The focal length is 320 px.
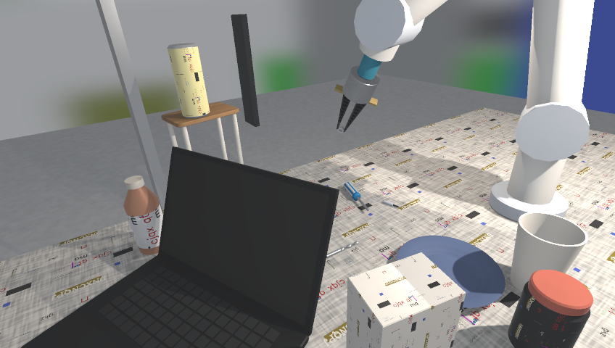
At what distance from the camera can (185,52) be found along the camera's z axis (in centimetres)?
56.4

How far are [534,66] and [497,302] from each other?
415mm

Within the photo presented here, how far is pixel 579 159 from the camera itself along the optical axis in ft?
2.923

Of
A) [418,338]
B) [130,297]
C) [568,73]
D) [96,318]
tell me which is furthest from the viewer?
[568,73]

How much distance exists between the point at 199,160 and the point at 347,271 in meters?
0.317

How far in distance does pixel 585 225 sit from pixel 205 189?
28.99 inches

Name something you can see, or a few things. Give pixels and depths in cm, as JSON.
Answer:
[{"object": "screwdriver", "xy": [354, 193], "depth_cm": 74.3}, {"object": "can", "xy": [188, 80], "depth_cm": 58.4}, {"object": "laptop", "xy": [217, 266], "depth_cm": 51.5}, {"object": "plate", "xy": [461, 267], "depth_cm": 54.0}]

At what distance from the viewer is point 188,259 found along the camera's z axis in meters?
0.549

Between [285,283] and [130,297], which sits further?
[130,297]

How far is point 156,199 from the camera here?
58.8 cm

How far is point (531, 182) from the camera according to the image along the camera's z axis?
629 mm

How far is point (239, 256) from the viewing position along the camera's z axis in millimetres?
490

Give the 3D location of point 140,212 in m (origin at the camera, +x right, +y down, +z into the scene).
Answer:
(-0.300, 0.070, 0.567)

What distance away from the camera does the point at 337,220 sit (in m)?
0.682

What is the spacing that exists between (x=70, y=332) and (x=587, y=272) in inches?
31.78

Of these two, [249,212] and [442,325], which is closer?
[442,325]

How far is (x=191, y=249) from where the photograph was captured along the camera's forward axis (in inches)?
21.50

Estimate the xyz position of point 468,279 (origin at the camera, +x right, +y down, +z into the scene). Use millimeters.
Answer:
(263, 172, 515)
